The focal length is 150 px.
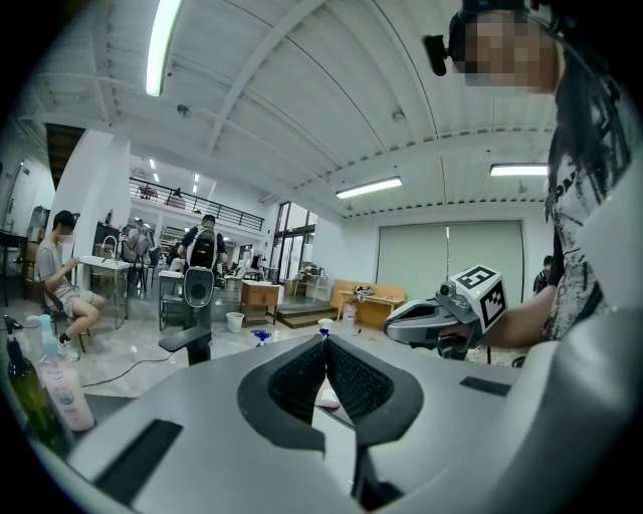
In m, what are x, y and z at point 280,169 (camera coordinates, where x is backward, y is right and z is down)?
(-2.544, -0.823, -1.707)

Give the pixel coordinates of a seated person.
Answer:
[60, 272]

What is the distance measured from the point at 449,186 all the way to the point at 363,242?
251.9cm

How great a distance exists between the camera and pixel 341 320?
347.5 cm

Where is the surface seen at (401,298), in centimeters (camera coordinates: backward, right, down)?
(-314.8, 172.3, 87.6)

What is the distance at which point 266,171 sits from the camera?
2608 millimetres

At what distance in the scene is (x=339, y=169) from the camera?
2.406 meters

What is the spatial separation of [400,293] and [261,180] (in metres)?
3.815

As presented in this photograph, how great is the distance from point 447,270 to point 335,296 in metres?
2.966

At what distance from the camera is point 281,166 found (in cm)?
245.6

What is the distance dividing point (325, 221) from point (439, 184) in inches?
144.02

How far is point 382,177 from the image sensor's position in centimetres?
241.5

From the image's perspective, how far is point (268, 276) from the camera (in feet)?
22.256

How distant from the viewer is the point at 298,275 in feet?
15.942

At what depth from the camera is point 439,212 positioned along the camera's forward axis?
290.1 centimetres

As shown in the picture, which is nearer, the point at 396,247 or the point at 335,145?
the point at 335,145

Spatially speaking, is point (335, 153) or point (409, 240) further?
point (409, 240)

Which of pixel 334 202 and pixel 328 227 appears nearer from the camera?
pixel 334 202
